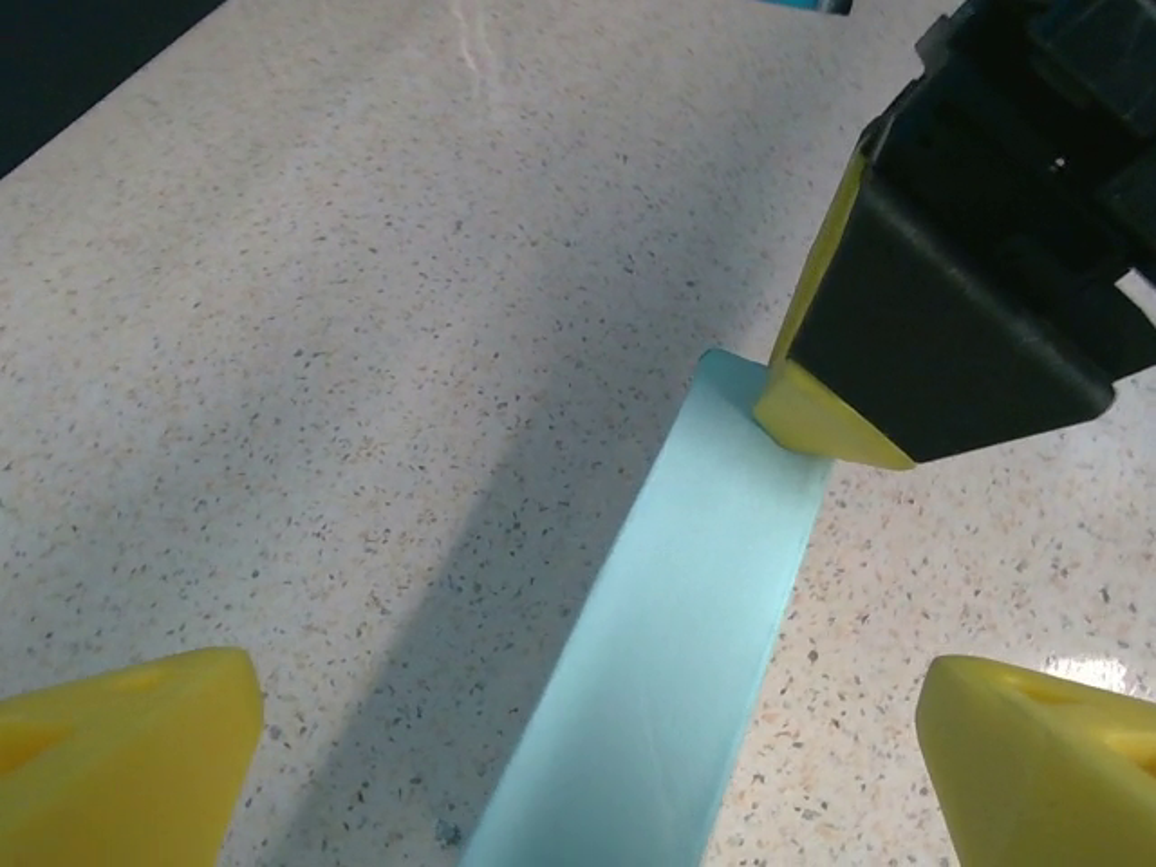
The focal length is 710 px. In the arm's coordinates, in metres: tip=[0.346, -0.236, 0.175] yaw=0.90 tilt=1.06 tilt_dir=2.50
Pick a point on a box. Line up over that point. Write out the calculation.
Box: at (689, 634)
Going straight down, the gripper lands at: (606, 766)
Offset right in the picture ≈ 0.019 m
Offset up in the picture ≈ 0.027 m
Picture right, in the arm's axes = (cos(yaw), sin(yaw)) = (cos(0.90), sin(0.90)) = (0.622, 0.783)
Picture up, in the arm's axes = (-sin(yaw), cos(yaw)) = (-0.783, 0.622)
Move = offset right * picture right + offset up * picture up = 0.019 * (0.622, 0.783) + 0.027 * (-0.783, 0.622) = (-0.009, 0.032) m
Goal = tip + move = (0.346, -0.236) + (-0.009, 0.032) = (0.337, -0.204) m
Length of the move = sqrt((-0.009)^2 + 0.032^2) = 0.033 m
Lined up before the move (within 0.02 m)? 0.033 >= 0.02, so no
